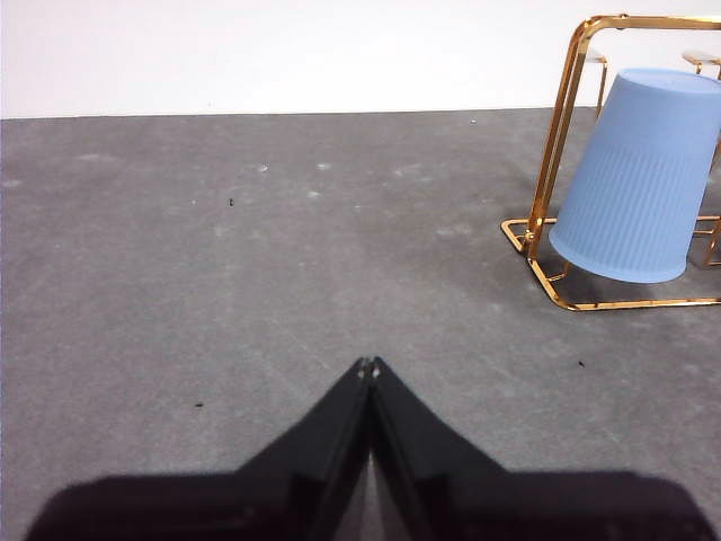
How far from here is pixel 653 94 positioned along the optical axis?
0.864 feet

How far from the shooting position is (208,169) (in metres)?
0.531

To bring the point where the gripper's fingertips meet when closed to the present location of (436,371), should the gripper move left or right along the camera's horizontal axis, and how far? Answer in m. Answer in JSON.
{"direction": "right", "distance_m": 0.040}

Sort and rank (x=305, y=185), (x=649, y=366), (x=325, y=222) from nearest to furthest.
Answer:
(x=649, y=366) → (x=325, y=222) → (x=305, y=185)

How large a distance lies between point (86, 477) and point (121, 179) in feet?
1.124

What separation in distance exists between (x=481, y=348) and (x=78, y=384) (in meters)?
0.232

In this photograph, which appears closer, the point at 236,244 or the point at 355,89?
the point at 236,244

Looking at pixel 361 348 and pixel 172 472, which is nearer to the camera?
pixel 172 472

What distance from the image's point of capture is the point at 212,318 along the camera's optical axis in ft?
1.087

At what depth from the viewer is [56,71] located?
2.073 ft

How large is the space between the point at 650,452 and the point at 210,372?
236 mm

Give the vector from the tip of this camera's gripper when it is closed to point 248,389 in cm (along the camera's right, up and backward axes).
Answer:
(-6.6, -3.8, -15.0)

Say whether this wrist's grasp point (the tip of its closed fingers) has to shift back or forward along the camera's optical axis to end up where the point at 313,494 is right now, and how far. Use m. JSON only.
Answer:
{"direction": "back", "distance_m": 0.067}

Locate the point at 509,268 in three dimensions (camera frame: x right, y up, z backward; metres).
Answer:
(0.108, 0.002, -0.391)

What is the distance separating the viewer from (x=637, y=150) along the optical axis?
0.909 feet

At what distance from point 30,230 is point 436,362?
343 mm

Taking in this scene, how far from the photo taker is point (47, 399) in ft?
0.896

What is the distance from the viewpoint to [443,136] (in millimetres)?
636

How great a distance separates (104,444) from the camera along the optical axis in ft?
0.825

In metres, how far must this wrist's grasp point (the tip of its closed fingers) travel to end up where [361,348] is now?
0.181

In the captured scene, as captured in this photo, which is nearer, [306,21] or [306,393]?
[306,393]

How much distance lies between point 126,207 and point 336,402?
417 mm

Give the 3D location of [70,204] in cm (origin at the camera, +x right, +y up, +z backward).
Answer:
(-26.4, 5.9, -45.5)

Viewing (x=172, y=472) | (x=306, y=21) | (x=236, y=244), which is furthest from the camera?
(x=306, y=21)

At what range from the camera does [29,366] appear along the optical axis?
292 mm

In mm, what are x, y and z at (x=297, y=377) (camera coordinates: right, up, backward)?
(-40, -60, -292)

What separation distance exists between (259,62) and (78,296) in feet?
1.421
